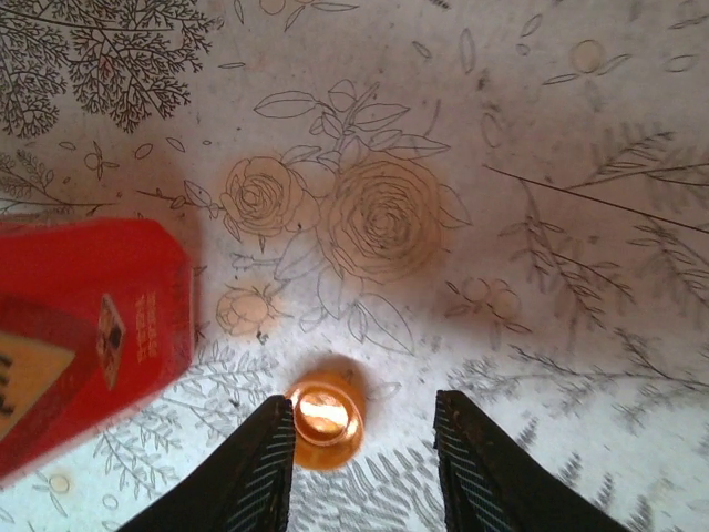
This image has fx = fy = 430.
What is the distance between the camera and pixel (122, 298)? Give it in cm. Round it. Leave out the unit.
11

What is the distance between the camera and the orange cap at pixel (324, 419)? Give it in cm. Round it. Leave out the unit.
15

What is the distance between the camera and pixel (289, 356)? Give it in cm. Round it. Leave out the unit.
15

